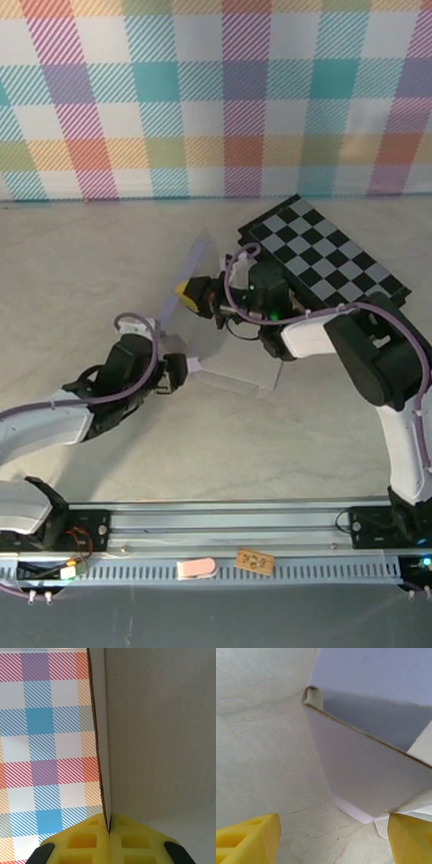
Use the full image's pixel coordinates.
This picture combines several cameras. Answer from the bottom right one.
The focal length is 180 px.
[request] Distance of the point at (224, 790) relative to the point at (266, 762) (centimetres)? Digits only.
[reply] 3.7
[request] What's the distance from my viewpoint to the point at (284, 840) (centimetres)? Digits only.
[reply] 13.4
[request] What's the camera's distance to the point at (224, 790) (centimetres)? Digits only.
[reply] 13.7
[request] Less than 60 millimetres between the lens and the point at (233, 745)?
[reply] Nope
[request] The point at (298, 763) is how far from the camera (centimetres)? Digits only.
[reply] 15.9
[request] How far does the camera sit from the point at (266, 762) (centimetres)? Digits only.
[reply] 15.2
